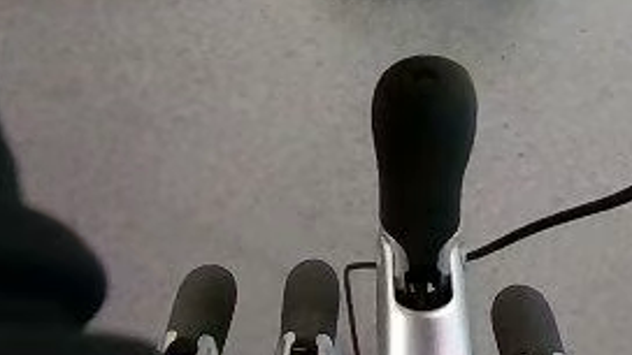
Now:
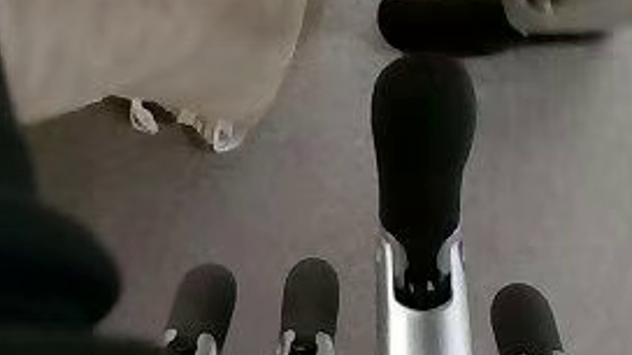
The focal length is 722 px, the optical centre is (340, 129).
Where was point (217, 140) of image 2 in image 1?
out of view
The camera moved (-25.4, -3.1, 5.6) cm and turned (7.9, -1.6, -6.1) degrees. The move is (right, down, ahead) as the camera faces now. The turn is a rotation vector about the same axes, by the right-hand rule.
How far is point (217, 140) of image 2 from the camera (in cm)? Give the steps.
In image 1: out of view, so can't triangulate
Estimated depth ≈ 63.7 cm
